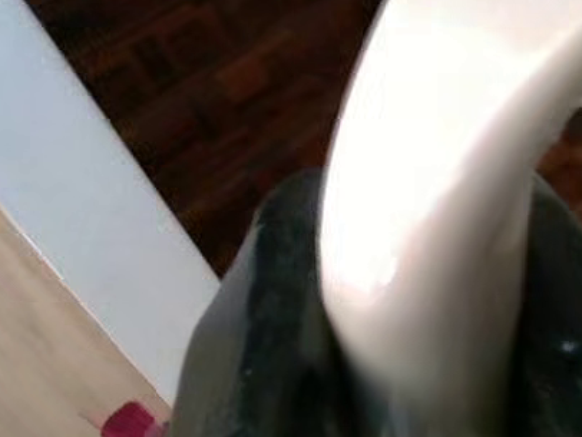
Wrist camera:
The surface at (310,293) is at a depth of 7 centimeters.
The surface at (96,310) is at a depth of 73 centimeters.
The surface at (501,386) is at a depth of 7 centimeters.
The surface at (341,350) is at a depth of 6 centimeters.
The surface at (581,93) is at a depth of 8 centimeters.
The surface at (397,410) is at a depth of 7 centimeters.
